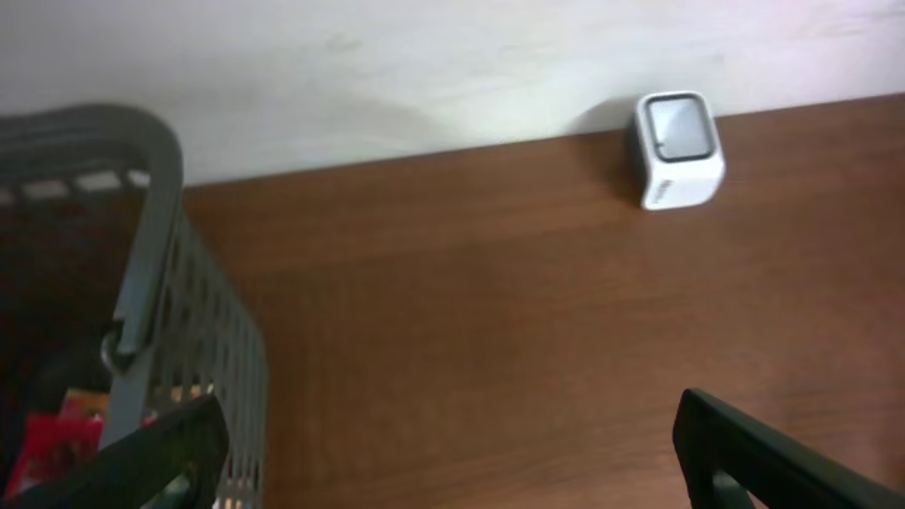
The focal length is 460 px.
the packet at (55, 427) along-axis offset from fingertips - 19.2 centimetres
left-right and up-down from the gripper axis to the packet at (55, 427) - left by 31.5 centimetres, then down by 20.9 centimetres
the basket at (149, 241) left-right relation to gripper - left
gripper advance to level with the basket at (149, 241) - 13.9 centimetres
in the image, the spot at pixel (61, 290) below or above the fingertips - above
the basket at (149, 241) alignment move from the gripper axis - left by 15.3 centimetres, then down by 2.2 centimetres
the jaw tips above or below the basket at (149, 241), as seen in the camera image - below
